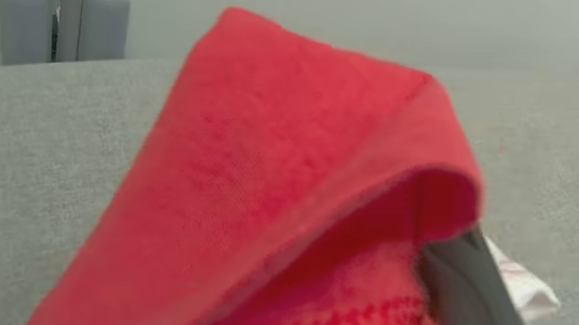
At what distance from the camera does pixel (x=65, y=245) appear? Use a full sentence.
The camera depth at pixel (x=65, y=245) is 24.4 centimetres.
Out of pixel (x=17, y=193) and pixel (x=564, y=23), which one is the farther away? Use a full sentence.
Between pixel (x=17, y=193) and pixel (x=564, y=23), the greater distance from the camera belongs to pixel (x=564, y=23).
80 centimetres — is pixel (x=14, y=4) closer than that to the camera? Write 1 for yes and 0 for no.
1
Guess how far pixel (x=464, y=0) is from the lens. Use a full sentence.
The range from the camera to pixel (x=464, y=0) is 57.4 centimetres.
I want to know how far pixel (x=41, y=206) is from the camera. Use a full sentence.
The range from the camera to pixel (x=41, y=206) is 25.6 centimetres.
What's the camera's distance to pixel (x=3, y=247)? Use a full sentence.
In this image, the depth of pixel (x=3, y=247) is roughly 24.0 centimetres.
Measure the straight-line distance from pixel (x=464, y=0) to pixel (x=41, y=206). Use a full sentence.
From pixel (x=464, y=0) to pixel (x=41, y=206) it is 49.7 centimetres.
